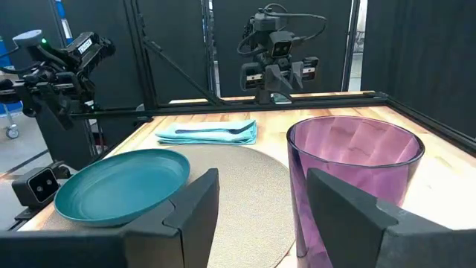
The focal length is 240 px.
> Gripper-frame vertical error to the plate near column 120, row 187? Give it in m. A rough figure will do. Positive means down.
0.17
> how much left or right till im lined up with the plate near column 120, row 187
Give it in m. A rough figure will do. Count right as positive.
-0.21
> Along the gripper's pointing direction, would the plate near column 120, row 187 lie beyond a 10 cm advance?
Yes
